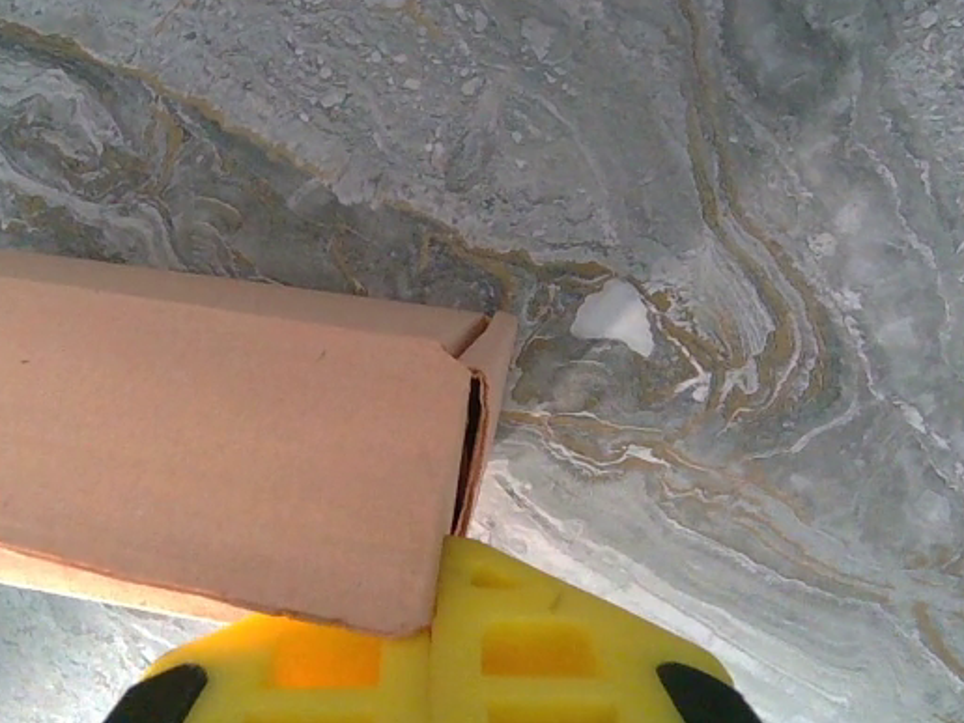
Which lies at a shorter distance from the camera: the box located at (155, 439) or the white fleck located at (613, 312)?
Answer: Looking at the box located at (155, 439) and the white fleck located at (613, 312), the camera sits closer to the box.
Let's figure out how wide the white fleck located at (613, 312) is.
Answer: Width-wise, the white fleck located at (613, 312) comes in at 1.7 centimeters.
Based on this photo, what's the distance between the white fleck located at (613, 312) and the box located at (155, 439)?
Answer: Measured point to point, the white fleck located at (613, 312) and the box located at (155, 439) are 13.5 centimeters apart.
